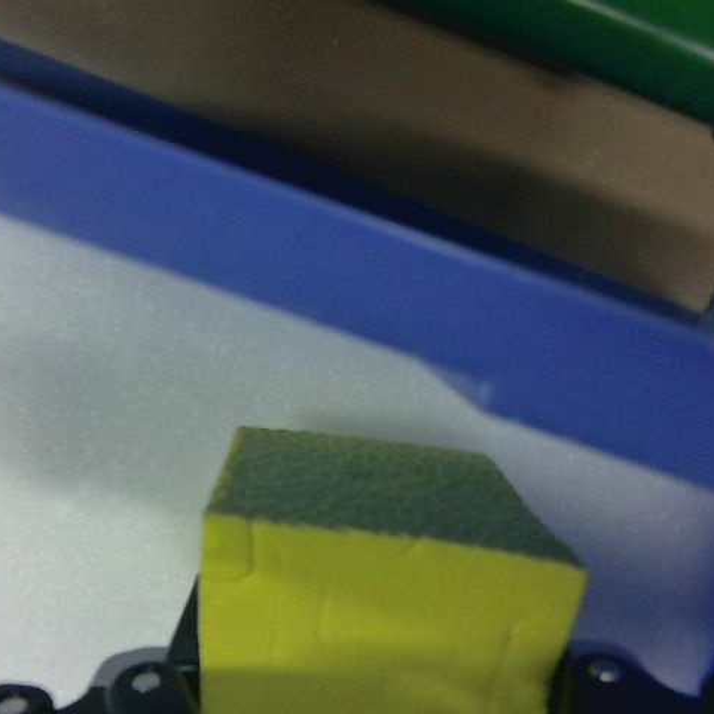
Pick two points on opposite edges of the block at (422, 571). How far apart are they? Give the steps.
Real size: about 5.9 cm
Edge pixels: (201, 571), (582, 571)
Size in pixels = 582 - 201 = 381 px
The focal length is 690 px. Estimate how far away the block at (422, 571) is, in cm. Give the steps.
Distance from the camera = focal length * real size / size in pixels = 690 * 5.9 / 381 = 10.7 cm
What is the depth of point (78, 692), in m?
0.195
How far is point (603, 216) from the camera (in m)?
0.201
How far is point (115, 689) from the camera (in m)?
0.106
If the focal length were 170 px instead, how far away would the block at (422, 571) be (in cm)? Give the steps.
Distance from the camera = focal length * real size / size in pixels = 170 * 5.9 / 381 = 2.6 cm
